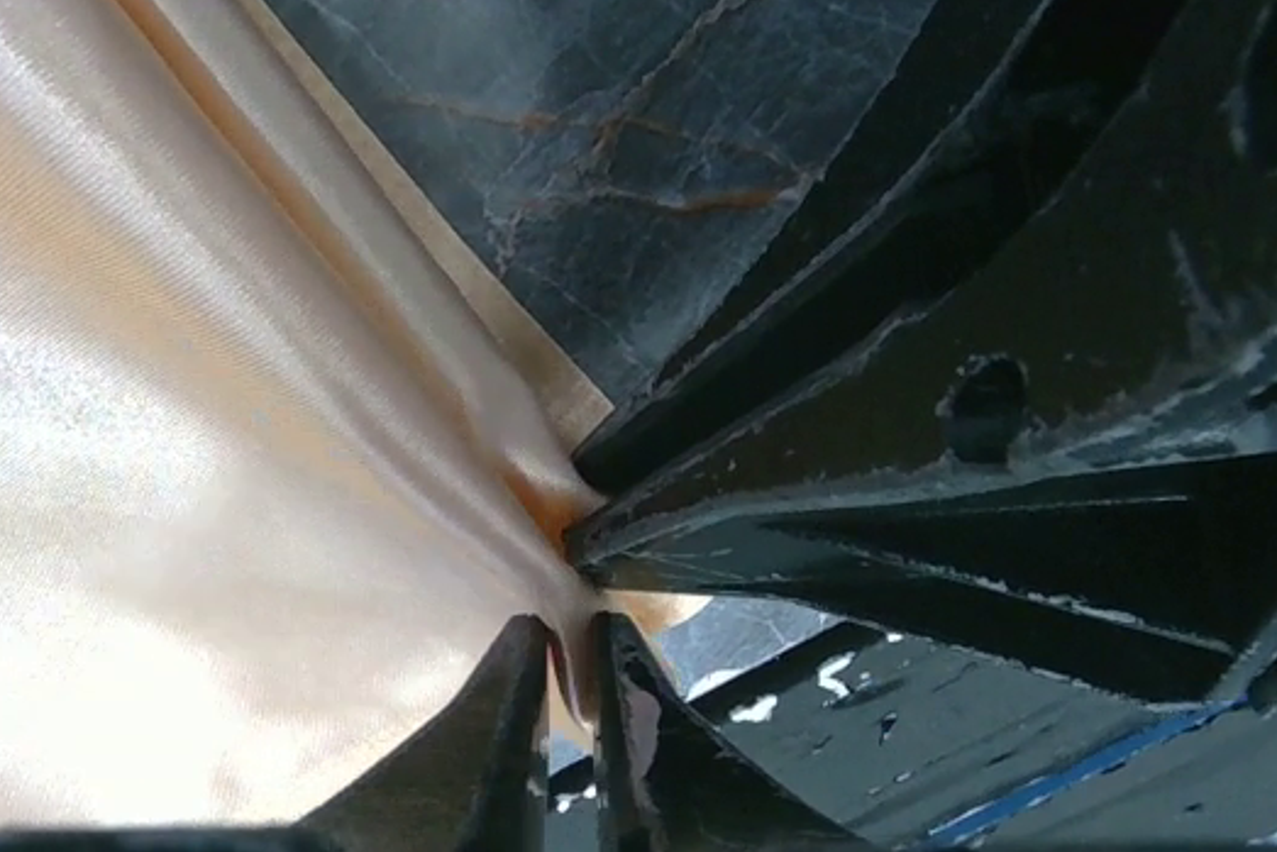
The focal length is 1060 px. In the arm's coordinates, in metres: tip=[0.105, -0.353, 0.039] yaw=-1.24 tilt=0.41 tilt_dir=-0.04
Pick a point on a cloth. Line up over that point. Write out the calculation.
Cloth: pixel (57, 494)
Where the gripper would land: (542, 543)
Offset right in the image ≈ -0.072 m
Offset up in the image ≈ 0.016 m
Image right, in the arm's axes = (cos(yaw), sin(yaw)) = (cos(-1.24), sin(-1.24)) = (0.325, -0.946)
Image up, in the arm's axes = (-sin(yaw), cos(yaw)) = (0.946, 0.325)
Move = offset right * image right + offset up * image up = -0.072 * (0.325, -0.946) + 0.016 * (0.946, 0.325) = (-0.008, 0.073) m
Target = tip + move = (0.105, -0.353) + (-0.008, 0.073) = (0.097, -0.280) m
Distance to move = sqrt((-0.008)^2 + 0.073^2) = 0.073 m
Lined up before the move (within 0.02 m)? 0.073 >= 0.02, so no
